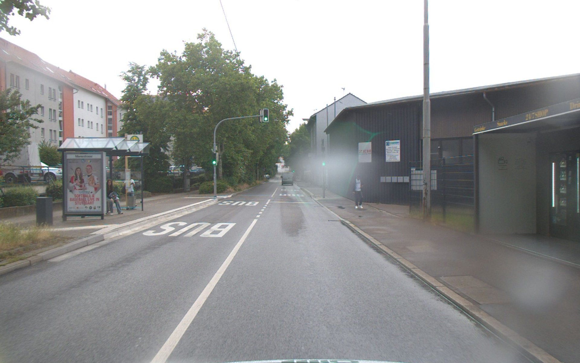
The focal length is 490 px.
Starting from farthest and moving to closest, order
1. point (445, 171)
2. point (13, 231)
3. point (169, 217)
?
point (169, 217), point (445, 171), point (13, 231)

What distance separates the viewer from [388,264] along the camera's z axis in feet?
29.4

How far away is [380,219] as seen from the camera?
1771cm

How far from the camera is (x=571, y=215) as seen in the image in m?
11.8

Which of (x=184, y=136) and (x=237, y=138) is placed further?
(x=237, y=138)

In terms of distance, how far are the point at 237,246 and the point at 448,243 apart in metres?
4.71

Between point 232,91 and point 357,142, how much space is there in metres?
14.9

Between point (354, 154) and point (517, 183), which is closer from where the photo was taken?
point (517, 183)

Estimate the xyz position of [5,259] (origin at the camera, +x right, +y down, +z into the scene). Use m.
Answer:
(-4.95, 1.33, 8.36)

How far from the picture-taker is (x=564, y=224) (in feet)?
38.4

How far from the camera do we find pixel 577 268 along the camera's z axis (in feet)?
24.7

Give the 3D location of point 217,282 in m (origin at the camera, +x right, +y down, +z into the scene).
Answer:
(-1.16, 1.47, 7.28)

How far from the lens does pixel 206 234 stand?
1330 cm

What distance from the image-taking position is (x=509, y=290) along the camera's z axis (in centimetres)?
643

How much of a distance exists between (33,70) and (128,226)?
5589cm

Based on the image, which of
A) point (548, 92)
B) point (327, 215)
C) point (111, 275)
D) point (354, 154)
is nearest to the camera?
point (111, 275)

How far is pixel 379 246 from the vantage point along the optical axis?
36.9 ft

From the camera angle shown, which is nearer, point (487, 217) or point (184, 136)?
point (487, 217)

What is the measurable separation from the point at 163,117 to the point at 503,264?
3858 cm

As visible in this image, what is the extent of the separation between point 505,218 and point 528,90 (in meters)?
14.6

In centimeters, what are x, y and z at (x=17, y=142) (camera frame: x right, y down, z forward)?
(-1201, -149, 2113)

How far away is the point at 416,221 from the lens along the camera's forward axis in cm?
1580

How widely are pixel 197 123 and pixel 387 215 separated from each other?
1033 inches
